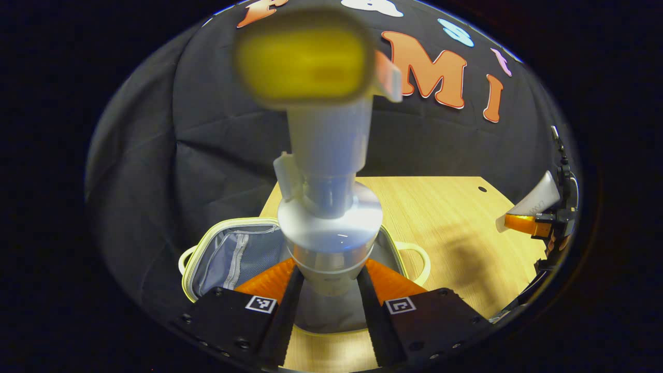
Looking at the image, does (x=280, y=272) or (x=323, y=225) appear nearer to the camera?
(x=323, y=225)

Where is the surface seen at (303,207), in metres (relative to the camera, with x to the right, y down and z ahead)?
(-0.013, 0.010, 0.077)

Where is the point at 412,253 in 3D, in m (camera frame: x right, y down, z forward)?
(0.202, 0.181, 0.350)

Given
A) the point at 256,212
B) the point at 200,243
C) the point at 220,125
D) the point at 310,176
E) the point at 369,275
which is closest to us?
the point at 310,176

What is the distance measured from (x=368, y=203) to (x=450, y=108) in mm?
692

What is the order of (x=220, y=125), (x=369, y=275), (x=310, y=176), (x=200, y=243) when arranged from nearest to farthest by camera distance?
1. (x=310, y=176)
2. (x=369, y=275)
3. (x=200, y=243)
4. (x=220, y=125)

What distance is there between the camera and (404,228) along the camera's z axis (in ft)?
1.474

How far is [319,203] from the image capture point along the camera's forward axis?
6.9cm

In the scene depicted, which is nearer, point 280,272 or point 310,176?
point 310,176

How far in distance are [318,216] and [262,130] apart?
577 millimetres

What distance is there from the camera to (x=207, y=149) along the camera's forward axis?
0.513 metres

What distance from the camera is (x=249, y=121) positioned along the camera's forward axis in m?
0.493

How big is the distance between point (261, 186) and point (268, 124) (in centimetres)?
33.9

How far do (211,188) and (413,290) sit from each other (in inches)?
31.03

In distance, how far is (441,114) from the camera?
1.563 feet

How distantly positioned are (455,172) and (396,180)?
366mm

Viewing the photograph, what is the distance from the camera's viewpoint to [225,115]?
45.0 centimetres

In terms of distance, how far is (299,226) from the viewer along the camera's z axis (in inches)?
2.83

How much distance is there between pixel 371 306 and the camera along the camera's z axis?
66 mm

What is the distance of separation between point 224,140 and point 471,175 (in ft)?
4.027

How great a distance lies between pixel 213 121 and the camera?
445 mm

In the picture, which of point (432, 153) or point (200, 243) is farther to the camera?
point (432, 153)

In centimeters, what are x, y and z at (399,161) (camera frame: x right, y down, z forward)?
(28.4, -13.2, 64.3)
